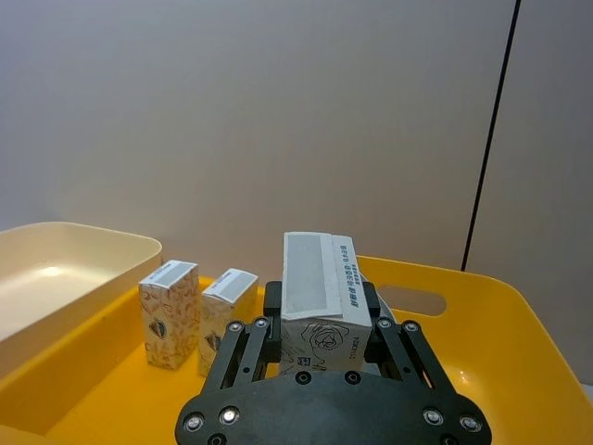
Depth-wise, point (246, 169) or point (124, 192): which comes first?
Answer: point (246, 169)
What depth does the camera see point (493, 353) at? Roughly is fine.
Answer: 369 mm
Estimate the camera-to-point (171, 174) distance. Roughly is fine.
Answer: 498 mm
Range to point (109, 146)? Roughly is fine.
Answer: 517 mm
